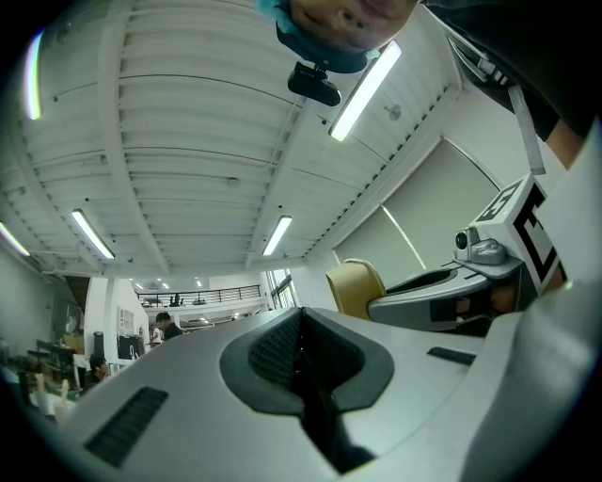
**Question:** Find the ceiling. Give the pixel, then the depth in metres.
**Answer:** 189,142, 1.36 meters

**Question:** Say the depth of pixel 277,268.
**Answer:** Roughly 4.54 meters

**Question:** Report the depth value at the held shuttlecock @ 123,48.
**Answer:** Held shuttlecock not visible

